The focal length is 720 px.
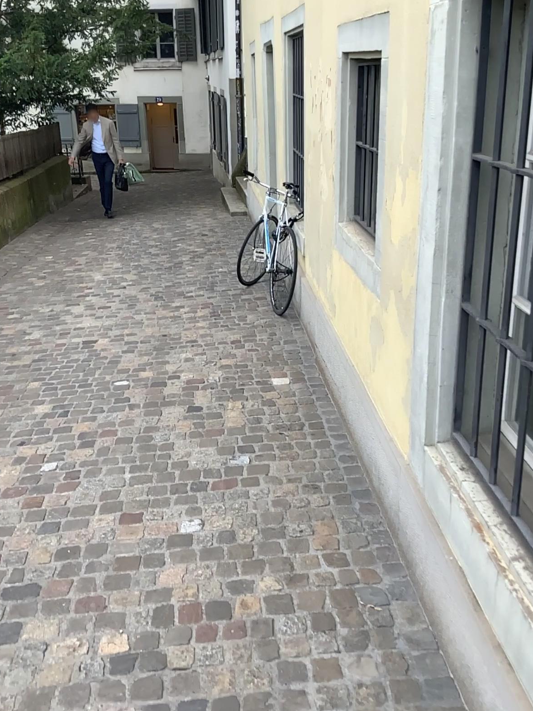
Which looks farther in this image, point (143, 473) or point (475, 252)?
point (143, 473)

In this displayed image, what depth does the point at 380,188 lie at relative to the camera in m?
2.66

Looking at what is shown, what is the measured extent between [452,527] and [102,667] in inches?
42.3

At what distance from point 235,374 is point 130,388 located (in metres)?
0.62

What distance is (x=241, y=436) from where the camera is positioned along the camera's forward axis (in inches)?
138

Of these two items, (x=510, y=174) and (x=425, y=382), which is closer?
(x=510, y=174)

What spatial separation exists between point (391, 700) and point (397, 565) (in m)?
0.60

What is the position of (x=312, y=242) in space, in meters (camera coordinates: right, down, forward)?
(0.28, -0.68, 4.32)

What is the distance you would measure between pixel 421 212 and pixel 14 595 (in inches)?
71.7

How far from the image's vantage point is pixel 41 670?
211 cm

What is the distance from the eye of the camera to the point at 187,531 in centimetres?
277

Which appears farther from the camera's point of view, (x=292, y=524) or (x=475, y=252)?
(x=292, y=524)

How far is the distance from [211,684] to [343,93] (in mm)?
2552

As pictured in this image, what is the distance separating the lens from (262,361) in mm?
4478

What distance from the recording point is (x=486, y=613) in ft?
5.78

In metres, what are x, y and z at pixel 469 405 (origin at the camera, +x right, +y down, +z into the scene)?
(0.62, 0.15, 2.22)

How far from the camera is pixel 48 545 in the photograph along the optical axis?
8.94ft

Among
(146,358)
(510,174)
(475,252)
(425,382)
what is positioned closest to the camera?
(510,174)

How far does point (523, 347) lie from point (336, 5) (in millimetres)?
2310

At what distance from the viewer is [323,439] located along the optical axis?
346 centimetres

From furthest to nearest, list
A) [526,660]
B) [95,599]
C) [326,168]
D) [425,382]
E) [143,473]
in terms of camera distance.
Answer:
[326,168] > [143,473] > [95,599] > [425,382] > [526,660]

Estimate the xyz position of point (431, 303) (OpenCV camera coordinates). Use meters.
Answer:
(0.49, -0.15, 2.14)

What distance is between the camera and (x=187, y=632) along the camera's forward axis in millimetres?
2233
